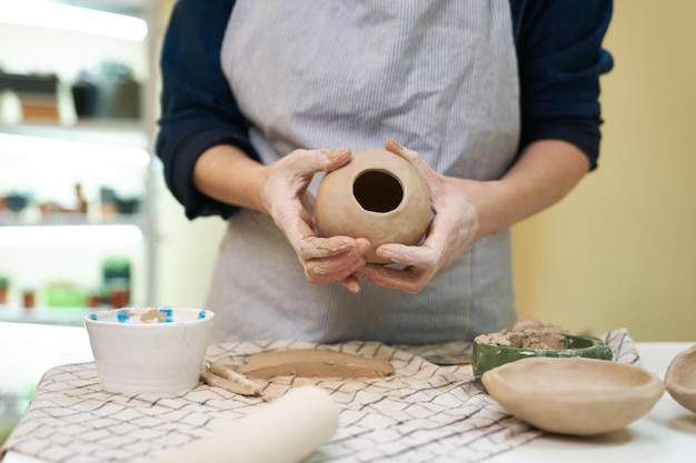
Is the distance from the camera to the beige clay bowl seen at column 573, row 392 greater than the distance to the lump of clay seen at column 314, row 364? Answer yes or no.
no
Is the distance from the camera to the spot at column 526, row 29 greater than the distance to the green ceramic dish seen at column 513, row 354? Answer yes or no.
yes
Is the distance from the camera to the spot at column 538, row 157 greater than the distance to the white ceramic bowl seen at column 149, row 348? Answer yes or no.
yes
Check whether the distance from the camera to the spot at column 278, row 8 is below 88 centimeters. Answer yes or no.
no
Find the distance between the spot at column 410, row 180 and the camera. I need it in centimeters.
123.0 centimeters
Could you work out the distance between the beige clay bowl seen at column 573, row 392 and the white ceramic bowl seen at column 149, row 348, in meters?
0.409 meters
